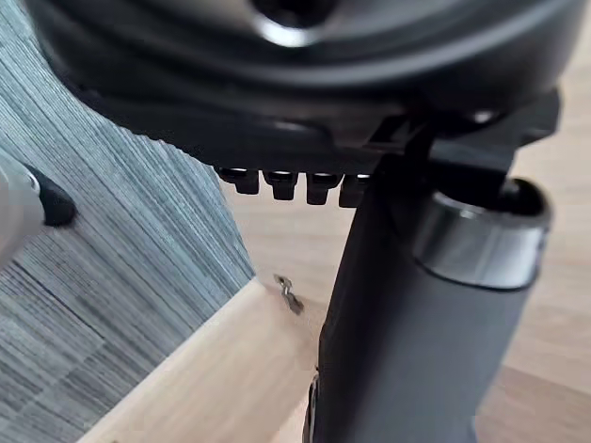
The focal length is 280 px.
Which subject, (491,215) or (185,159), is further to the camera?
(185,159)

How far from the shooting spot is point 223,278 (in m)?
0.69

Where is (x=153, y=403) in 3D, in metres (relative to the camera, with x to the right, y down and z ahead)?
(-0.280, 0.362, 0.550)

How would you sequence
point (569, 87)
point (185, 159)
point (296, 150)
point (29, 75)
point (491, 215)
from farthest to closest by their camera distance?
point (185, 159) → point (29, 75) → point (569, 87) → point (296, 150) → point (491, 215)

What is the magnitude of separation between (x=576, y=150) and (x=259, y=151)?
0.750ft

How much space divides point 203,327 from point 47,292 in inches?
11.57

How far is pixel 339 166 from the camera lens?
74mm

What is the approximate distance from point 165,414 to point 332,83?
71.4 centimetres

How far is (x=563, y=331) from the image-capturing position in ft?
0.75

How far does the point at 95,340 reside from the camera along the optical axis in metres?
0.54

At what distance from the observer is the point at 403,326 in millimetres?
44

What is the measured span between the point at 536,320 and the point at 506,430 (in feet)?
0.78

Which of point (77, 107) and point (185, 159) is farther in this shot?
point (185, 159)

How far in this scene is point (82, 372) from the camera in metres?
0.53

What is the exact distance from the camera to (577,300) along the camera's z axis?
8.34 inches

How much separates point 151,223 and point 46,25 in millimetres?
609

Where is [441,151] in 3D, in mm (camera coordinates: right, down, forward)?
(24, -11, 46)

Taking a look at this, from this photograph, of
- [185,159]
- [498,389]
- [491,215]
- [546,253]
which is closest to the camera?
[491,215]

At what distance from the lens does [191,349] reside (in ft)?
1.99

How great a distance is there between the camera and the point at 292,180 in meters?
0.14

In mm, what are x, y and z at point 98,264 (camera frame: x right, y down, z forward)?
(-371, 82, 540)

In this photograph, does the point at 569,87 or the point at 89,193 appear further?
the point at 89,193

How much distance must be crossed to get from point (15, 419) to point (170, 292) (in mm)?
319
